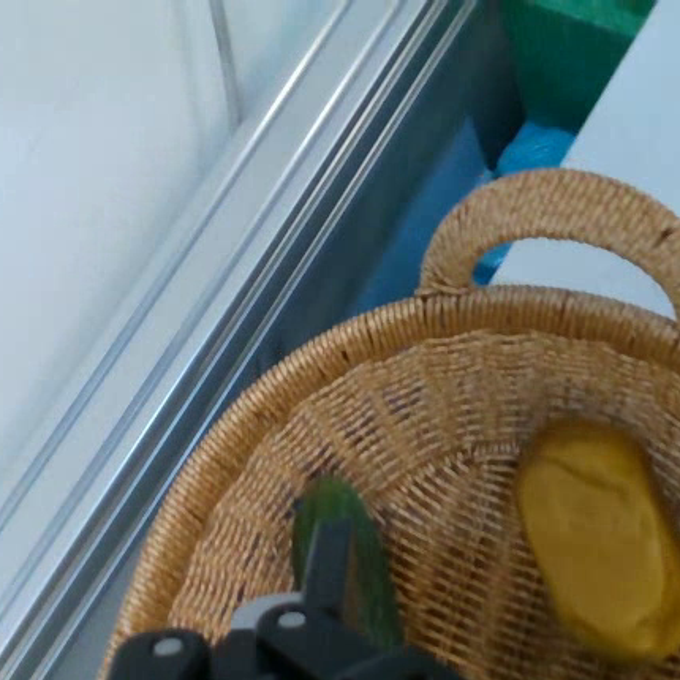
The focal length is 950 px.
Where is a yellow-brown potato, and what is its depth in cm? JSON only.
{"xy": [615, 568], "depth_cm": 32.1}
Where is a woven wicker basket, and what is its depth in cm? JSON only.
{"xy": [419, 399], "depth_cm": 39.3}
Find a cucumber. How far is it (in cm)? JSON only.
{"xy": [331, 498], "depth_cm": 38.1}
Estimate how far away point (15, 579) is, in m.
0.48
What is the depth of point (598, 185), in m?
0.31
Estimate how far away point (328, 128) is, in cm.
54.2
